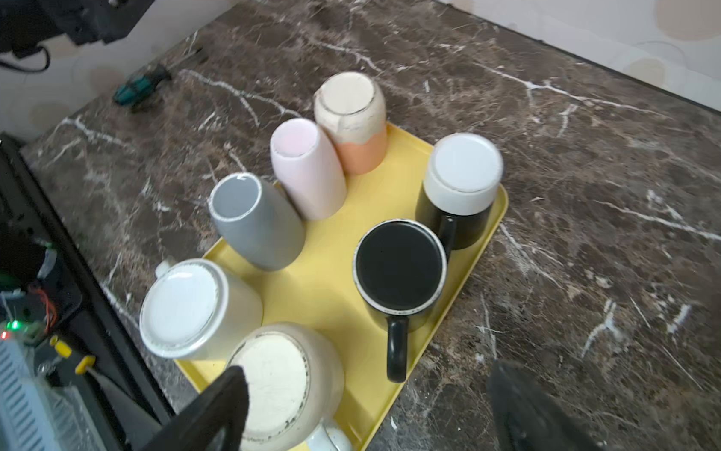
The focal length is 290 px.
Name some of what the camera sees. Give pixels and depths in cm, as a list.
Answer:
- tray (323,279): 34.6 cm

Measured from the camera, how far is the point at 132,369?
13.21 inches

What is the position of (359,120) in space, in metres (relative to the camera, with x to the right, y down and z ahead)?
(0.000, -0.112, 0.322)

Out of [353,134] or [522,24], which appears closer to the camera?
[353,134]

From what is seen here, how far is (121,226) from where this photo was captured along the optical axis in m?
0.413

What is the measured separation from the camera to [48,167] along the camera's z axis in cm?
47.6

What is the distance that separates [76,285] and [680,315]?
687 mm

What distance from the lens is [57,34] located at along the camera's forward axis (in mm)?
233

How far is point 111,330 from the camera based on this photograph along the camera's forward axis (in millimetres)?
355

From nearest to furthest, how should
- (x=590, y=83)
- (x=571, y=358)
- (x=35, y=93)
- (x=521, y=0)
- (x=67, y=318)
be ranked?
(x=571, y=358), (x=67, y=318), (x=590, y=83), (x=521, y=0), (x=35, y=93)

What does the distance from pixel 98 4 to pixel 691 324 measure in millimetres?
581

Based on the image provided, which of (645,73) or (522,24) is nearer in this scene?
(645,73)

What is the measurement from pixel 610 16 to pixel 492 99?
0.218 metres

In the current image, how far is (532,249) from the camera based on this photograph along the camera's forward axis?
0.332 metres

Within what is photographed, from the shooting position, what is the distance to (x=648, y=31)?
0.400m

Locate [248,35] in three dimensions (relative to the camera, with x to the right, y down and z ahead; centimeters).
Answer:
(-22.2, -35.6, 56.6)

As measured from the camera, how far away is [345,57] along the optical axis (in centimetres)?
50.8

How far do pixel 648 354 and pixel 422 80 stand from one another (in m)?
0.432
